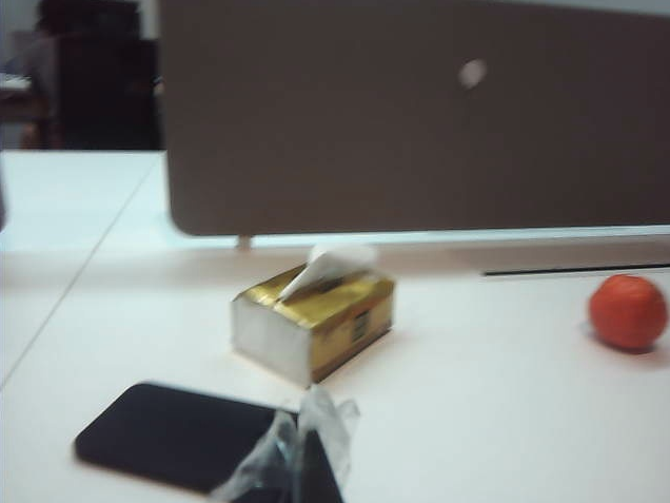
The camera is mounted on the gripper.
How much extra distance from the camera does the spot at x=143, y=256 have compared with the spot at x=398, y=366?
21.6 cm
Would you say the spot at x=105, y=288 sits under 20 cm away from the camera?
no
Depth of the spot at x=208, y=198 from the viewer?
65.6 cm
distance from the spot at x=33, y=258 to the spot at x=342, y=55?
48.4 cm
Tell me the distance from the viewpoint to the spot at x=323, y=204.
69.2 cm
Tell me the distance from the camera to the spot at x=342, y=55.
61.8 cm
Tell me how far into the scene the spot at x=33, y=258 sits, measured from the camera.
63.9 cm
